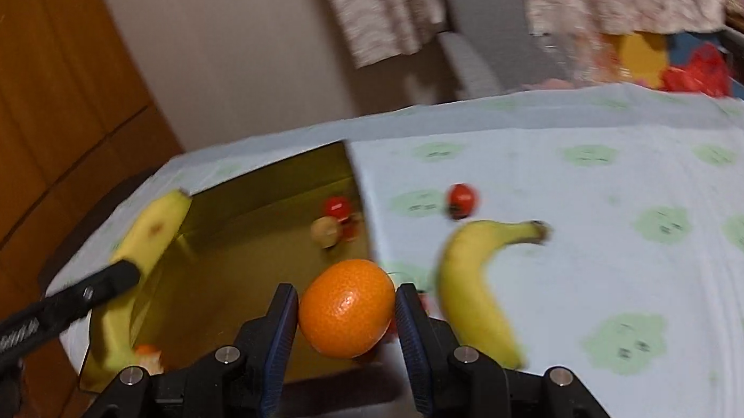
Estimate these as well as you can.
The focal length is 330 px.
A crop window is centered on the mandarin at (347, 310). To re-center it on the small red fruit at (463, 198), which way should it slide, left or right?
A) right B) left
A
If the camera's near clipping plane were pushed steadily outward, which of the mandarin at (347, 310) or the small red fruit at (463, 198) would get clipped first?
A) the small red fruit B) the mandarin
B
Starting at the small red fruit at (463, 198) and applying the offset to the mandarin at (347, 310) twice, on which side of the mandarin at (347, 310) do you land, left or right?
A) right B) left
B
